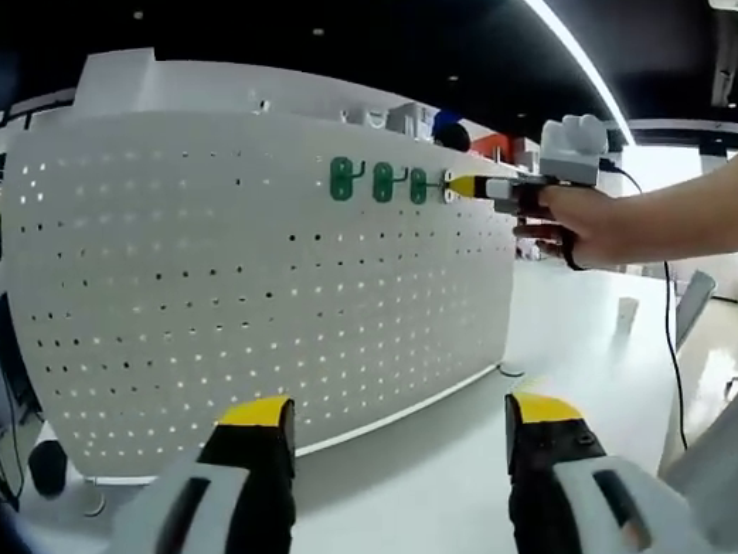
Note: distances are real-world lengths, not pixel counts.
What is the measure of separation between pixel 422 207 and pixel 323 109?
2788 mm

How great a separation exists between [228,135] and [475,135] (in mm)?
4451

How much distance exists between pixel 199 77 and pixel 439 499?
309.0 centimetres

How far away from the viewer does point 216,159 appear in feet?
0.725

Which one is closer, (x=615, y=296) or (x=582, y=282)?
(x=615, y=296)

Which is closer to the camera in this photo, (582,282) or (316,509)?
(316,509)

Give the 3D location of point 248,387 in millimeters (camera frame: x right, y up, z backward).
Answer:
(-123, -112, -273)

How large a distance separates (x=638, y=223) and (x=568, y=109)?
4588mm

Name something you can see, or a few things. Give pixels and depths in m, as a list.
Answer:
- white table (435, 495): 0.251 m

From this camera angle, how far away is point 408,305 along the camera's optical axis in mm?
369

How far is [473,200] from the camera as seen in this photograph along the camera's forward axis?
1.332 feet

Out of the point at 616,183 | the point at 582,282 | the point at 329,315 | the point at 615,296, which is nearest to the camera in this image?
the point at 329,315

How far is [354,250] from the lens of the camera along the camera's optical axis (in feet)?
1.032

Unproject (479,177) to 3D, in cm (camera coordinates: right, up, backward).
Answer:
(12.6, 11.4, -31.4)

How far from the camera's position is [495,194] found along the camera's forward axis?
295 mm

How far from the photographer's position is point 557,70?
7.541ft

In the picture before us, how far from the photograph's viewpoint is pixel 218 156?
222 millimetres

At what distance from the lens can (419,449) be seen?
328mm
